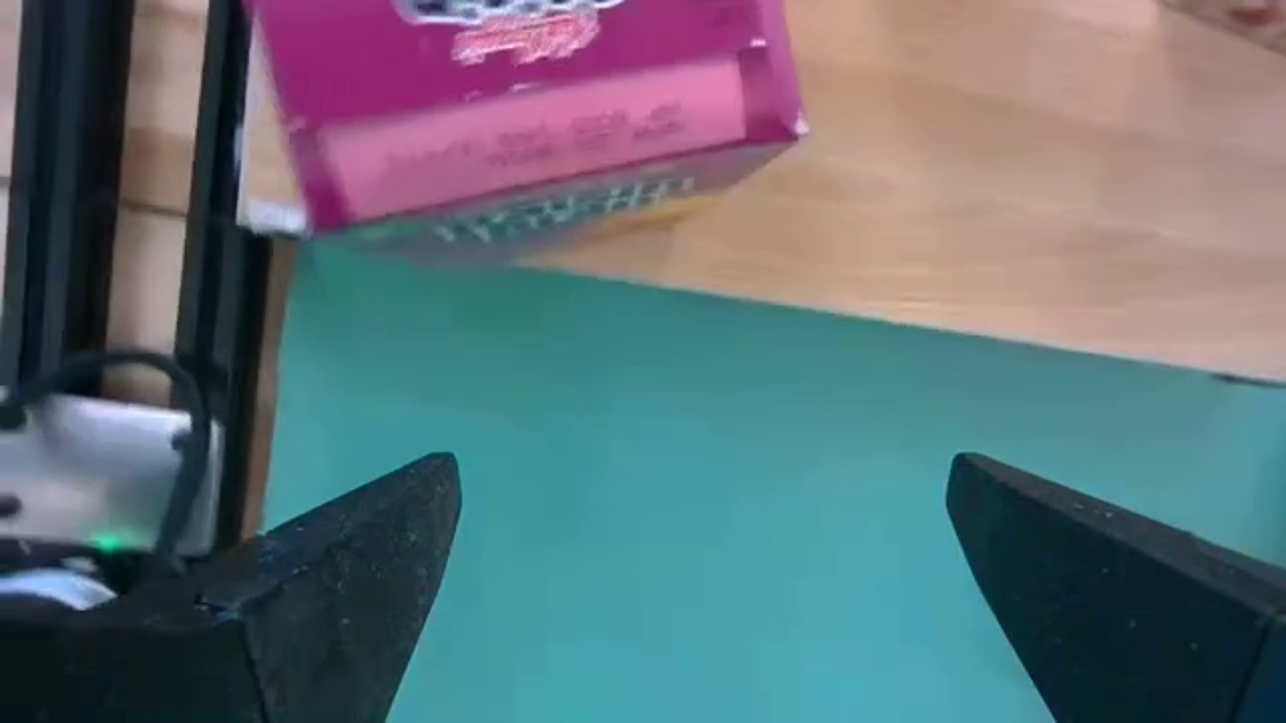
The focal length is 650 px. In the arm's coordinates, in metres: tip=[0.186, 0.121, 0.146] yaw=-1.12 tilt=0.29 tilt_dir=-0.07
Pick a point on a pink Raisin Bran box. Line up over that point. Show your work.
Pink Raisin Bran box: at (503, 123)
Spot straight below the gripper: (618, 379)
Gap right in the image: about -0.032 m
Gap up in the image: about 0.053 m
Image right, in the arm's axes = (cos(yaw), sin(yaw)) = (cos(-1.12), sin(-1.12)) = (0.436, -0.900)
Image up, in the arm's axes = (-sin(yaw), cos(yaw)) = (0.900, 0.436)
Move = gap right * image right + gap up * image up = -0.032 * (0.436, -0.900) + 0.053 * (0.900, 0.436) = (0.034, 0.052) m
New position = tip + move = (0.186, 0.121) + (0.034, 0.052) = (0.220, 0.173) m
Length of the move = sqrt(0.034^2 + 0.052^2) = 0.062 m
Lined up already (within 0.02 m)? 0.062 >= 0.02, so no
